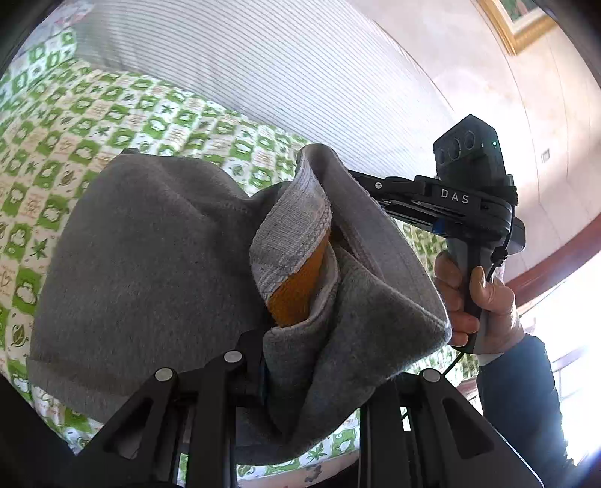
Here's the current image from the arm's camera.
(1) The surface at (299,379) or the surface at (351,445), farther from camera?
Solution: the surface at (351,445)
(2) Check whether the distance from the camera to the surface at (425,259) is below 30 inches. Write 1 for yes and 0 for no.
Solution: 1
(3) please estimate depth for the surface at (272,170)
Round it.
Solution: about 14 inches
